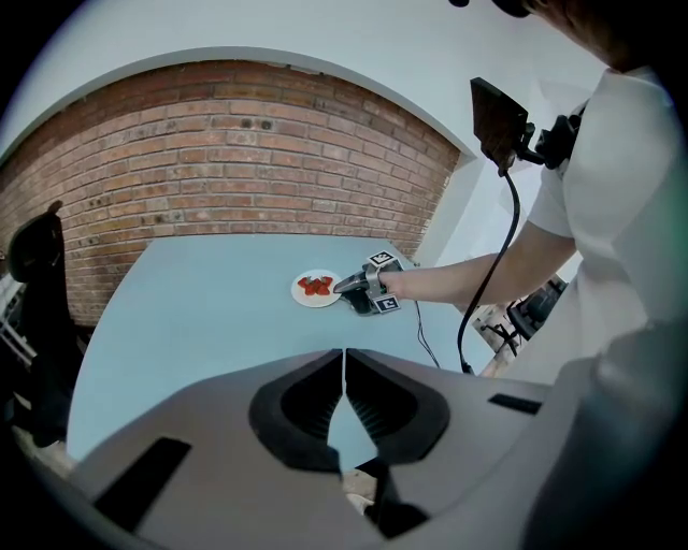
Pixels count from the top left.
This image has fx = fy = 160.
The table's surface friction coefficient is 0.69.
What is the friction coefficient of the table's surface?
0.69
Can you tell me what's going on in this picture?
A person in a white shirt reaches a gloved or device-fitted hand toward a white plate of red items on a pale blue table, with a brick wall behind.
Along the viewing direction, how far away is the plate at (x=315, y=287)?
0.454 m.
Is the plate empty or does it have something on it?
It has something on it.
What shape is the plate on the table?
The plate is round.
